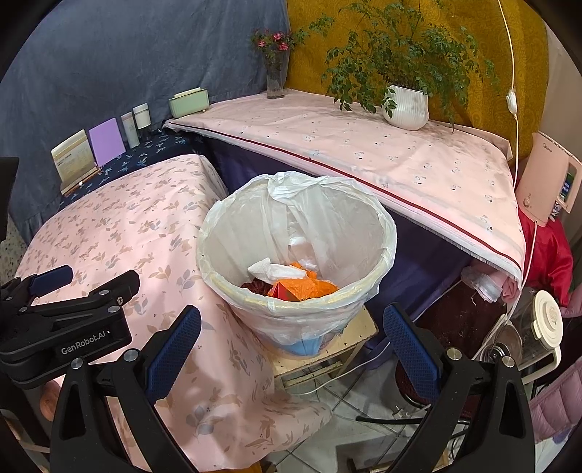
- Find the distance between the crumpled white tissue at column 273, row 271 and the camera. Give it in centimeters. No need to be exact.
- Maybe 40 centimeters.
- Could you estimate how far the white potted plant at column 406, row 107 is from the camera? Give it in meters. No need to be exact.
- 0.52 meters from the camera.
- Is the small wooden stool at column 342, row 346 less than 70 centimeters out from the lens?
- yes
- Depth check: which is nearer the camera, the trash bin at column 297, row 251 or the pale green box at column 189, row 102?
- Should be the trash bin.
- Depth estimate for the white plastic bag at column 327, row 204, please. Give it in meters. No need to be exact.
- Close to 0.38 meters.
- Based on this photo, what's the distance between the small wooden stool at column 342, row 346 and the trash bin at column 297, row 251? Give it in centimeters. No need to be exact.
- I get 22 centimeters.
